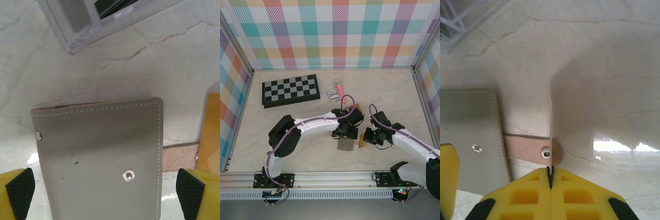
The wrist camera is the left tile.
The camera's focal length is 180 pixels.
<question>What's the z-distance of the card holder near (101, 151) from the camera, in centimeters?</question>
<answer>12 cm</answer>
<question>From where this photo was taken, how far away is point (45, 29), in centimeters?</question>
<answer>10 cm</answer>
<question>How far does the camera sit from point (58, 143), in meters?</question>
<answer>0.11 m</answer>
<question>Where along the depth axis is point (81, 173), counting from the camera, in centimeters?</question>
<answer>12 cm</answer>
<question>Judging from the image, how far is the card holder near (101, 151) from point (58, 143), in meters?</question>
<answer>0.03 m</answer>
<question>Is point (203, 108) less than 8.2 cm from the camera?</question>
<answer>No</answer>
